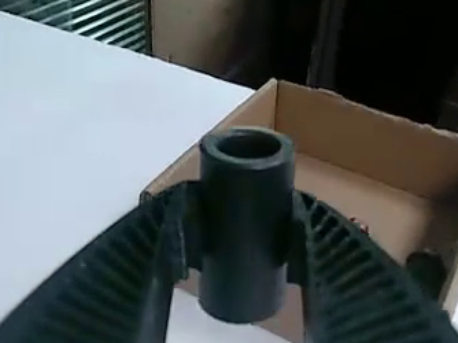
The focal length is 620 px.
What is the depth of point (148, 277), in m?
0.103
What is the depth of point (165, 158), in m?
0.422
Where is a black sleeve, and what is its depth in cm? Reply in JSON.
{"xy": [246, 222], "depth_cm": 12.5}
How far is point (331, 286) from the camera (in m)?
0.101
